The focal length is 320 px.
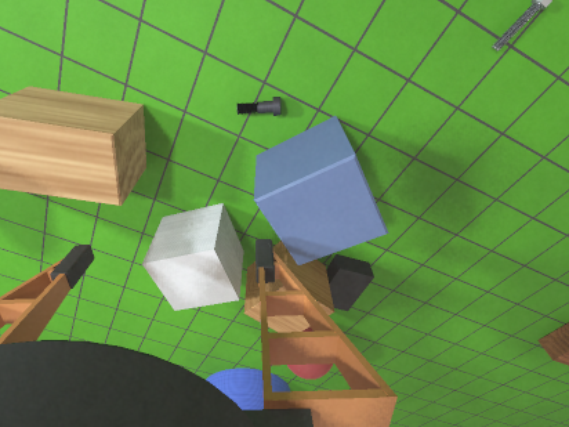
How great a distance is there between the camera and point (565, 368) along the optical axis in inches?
13.14

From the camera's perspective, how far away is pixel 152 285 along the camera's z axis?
0.800 ft

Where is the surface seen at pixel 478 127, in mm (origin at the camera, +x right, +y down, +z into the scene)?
(101, -46, 181)

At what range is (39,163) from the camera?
0.433 feet

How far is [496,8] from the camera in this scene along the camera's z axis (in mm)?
148

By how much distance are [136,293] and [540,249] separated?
11.78 inches

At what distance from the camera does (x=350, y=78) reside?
16.0cm

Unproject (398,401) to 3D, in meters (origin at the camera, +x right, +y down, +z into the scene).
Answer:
(0.122, 0.209, 0.371)

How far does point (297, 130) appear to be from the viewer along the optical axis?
0.573 feet

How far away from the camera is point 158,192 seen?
0.193m

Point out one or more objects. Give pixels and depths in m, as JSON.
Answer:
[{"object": "bolt", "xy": [261, 107], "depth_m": 0.158}, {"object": "block", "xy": [196, 259], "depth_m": 0.169}]

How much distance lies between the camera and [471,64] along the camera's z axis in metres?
0.161
